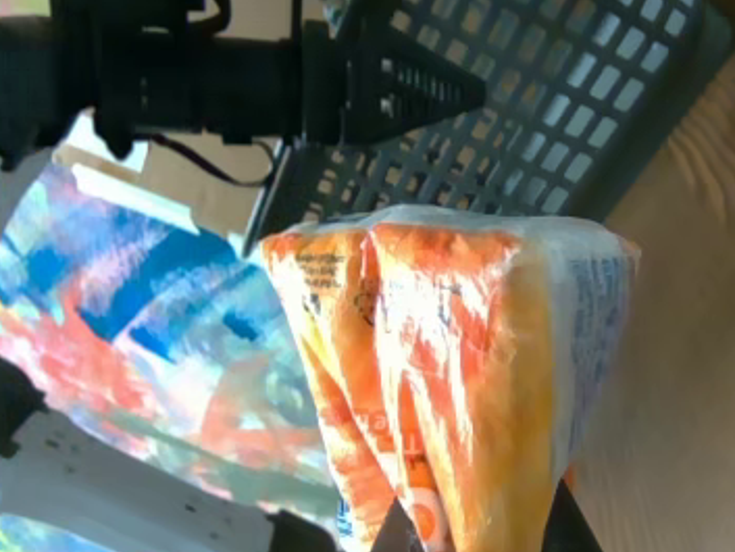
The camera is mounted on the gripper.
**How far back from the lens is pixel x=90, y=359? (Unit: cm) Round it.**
Somewhere near 124 cm.

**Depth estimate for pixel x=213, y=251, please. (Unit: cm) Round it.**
Estimated at 113 cm.

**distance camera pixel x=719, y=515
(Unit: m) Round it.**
I'd estimate 0.30 m.

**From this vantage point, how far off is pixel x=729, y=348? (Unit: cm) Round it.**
Depth: 35 cm.

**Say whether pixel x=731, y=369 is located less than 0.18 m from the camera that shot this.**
no

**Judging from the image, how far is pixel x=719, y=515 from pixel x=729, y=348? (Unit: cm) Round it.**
About 9 cm.

